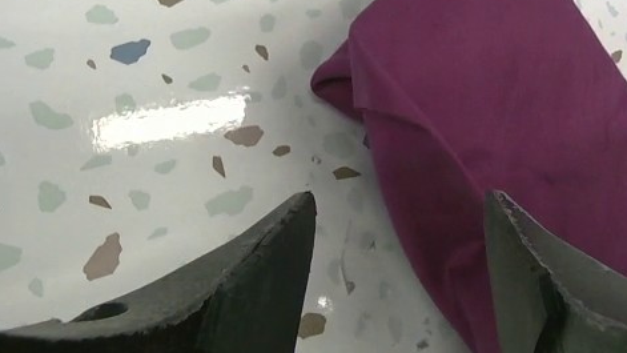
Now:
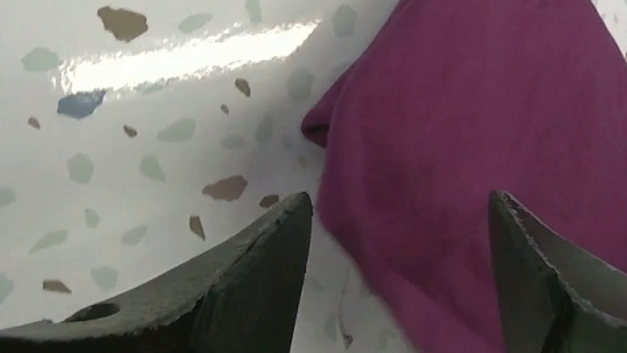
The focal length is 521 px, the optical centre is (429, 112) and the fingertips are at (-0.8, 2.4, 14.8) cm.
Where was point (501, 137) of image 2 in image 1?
[484, 96]
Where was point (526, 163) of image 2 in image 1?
[509, 121]
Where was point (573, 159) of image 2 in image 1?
[553, 123]
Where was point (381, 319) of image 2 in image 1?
[381, 271]
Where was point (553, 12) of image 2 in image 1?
out of view
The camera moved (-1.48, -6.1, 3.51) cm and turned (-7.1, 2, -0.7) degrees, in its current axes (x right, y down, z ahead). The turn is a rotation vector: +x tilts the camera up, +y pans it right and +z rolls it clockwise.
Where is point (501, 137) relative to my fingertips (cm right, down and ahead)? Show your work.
Match in image 1: (484, 96)
Lens distortion: small
Without the rotation = (484, 96) rotated by (7.1, -2, 0.7) degrees = (467, 32)
Parallax in y = 32 − 137 = -105 px
Pixels from centre = 32 − 112 = -80 px
Depth = (focal length × move down − pixels from centre × move ahead) / parallax = (521 × (-6.1) − (-80) × 3.51) / (-105) = (-3178.1 − (-280.8)) / (-105) = -2897.3 / (-105) = 27.6 cm
Right of the camera = (x − centre x) × depth / focal length = (501 − 429) × 27.6 / 521 = 3.8 cm
Down from the camera = (y − centre y) × depth / focal length = (137 − 112) × 27.6 / 521 = 1.3 cm
Offset = (right, down, depth) − fingertips = (3.8, 1.3, 27.6) − (-0.8, 2.4, 14.8) = (4.6, -1.1, 12.8) cm
Would the fingertips close on that exact spot? no
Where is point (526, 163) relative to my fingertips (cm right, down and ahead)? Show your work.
Match in image 1: (509, 121)
Lens distortion: small
Without the rotation = (509, 121) rotated by (7.1, -2, 0.7) degrees = (491, 57)
Parallax in y = 57 − 163 = -106 px
Pixels from centre = 57 − 112 = -55 px
Depth = (focal length × move down − pixels from centre × move ahead) / parallax = (521 × (-6.1) − (-55) × 3.51) / (-106) = (-3178.1 − (-193.05)) / (-106) = -2985.05 / (-106) = 28.2 cm
Right of the camera = (x − centre x) × depth / focal length = (526 − 429) × 28.2 / 521 = 5.3 cm
Down from the camera = (y − centre y) × depth / focal length = (163 − 112) × 28.2 / 521 = 2.8 cm
Offset = (right, down, depth) − fingertips = (5.3, 2.8, 28.2) − (-0.8, 2.4, 14.8) = (6.1, 0.4, 13.4) cm
Would the fingertips close on that exact spot? no
